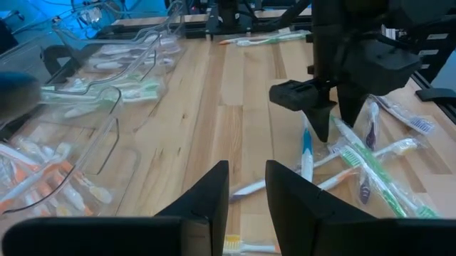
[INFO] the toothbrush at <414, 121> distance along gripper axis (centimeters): 22.7
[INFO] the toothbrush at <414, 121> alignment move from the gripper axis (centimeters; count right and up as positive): (26.3, -4.8)
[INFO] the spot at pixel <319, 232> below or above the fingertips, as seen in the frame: below
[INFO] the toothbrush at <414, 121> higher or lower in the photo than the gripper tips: higher
